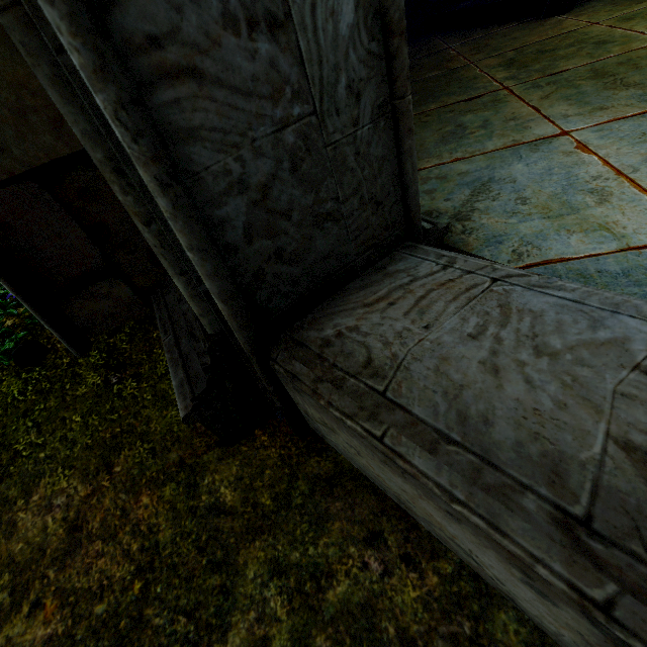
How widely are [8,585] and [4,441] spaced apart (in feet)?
2.00

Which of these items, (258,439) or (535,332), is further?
(258,439)

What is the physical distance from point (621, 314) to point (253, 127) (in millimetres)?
946

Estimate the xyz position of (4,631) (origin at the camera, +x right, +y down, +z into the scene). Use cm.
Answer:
(-104, 100, 105)

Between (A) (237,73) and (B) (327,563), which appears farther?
(B) (327,563)

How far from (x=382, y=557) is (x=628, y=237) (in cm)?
148

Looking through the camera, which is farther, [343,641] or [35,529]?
[35,529]

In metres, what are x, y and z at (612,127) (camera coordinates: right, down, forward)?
(1.61, -1.09, 1.81)

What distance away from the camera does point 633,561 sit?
49 centimetres

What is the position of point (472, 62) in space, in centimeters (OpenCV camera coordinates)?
(159, -278, 345)

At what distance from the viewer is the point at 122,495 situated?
50.6 inches

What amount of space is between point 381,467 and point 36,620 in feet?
4.14

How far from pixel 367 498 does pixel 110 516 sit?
3.23 feet

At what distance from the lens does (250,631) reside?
0.95m

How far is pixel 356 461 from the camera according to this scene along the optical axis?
3.66ft

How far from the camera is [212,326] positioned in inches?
41.9

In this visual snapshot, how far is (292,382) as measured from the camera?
3.13ft

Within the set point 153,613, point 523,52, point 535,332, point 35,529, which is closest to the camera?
point 535,332

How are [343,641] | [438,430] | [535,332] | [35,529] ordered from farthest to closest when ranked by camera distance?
[35,529]
[343,641]
[535,332]
[438,430]

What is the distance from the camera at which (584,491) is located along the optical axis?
558 millimetres

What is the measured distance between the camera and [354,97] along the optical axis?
2.66ft

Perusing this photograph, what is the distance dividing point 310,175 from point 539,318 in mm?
686

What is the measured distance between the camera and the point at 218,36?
1.98 feet
